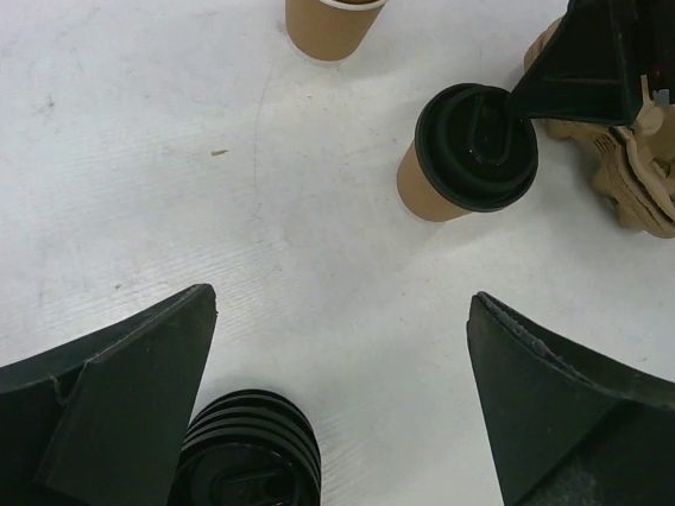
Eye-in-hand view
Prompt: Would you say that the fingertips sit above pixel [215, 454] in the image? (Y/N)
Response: Y.

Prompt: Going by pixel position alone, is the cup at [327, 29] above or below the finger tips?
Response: In the 2D image, the cup at [327, 29] is above the finger tips.

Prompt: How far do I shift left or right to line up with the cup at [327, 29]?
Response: Something like 2.0 cm left.

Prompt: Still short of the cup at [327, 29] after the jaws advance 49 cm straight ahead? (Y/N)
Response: N

